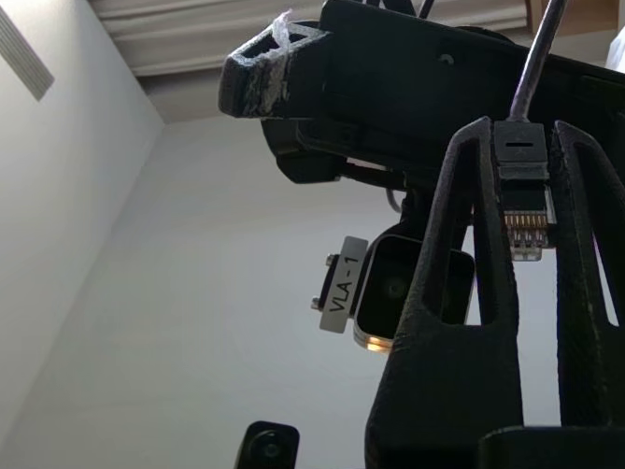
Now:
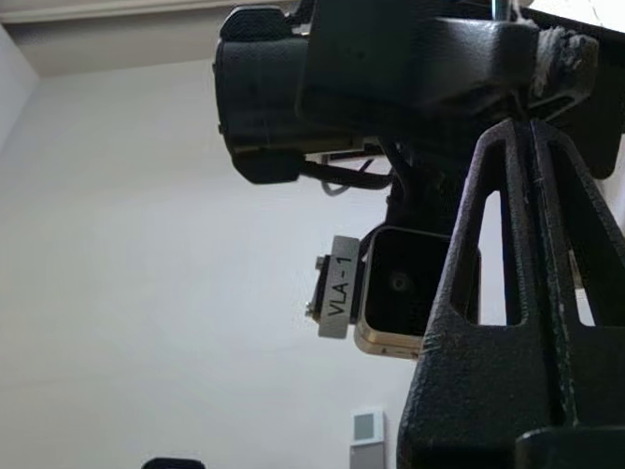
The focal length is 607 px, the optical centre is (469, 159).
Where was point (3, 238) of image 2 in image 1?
[132, 268]
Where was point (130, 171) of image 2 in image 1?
[239, 207]
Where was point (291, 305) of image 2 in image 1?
hidden
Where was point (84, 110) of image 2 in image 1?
[201, 152]
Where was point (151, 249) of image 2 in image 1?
[257, 279]
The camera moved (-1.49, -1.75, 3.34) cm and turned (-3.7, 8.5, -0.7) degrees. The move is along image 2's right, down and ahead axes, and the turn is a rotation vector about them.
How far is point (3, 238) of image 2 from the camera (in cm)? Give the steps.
Match in image 1: (132, 268)
Lens distortion: small
Corrected for the turn = (132, 268) rotated by (3.7, -8.5, 0.7) degrees = (6, 232)
Shift in y = 232 - 238 = -6 px, too small to triangulate
Depth ≈ 182.9 cm
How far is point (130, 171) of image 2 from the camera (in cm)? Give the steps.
Match in image 1: (239, 207)
Lens distortion: small
Corrected for the turn = (239, 207) rotated by (3.7, -8.5, 0.7) degrees = (130, 166)
Shift in y = 166 - 171 = -5 px, too small to triangulate
Depth ≈ 200.6 cm
